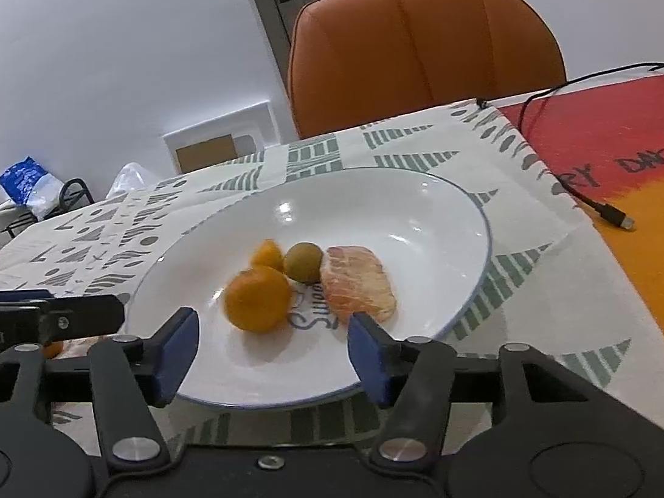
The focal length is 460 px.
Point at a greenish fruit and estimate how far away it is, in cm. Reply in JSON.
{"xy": [304, 262], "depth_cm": 26.1}
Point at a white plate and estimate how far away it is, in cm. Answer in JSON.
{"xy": [435, 204], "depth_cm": 25.7}
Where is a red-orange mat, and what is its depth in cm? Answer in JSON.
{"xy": [653, 198], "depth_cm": 22.6}
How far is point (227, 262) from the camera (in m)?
0.310
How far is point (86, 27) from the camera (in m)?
1.646
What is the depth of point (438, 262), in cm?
22.8
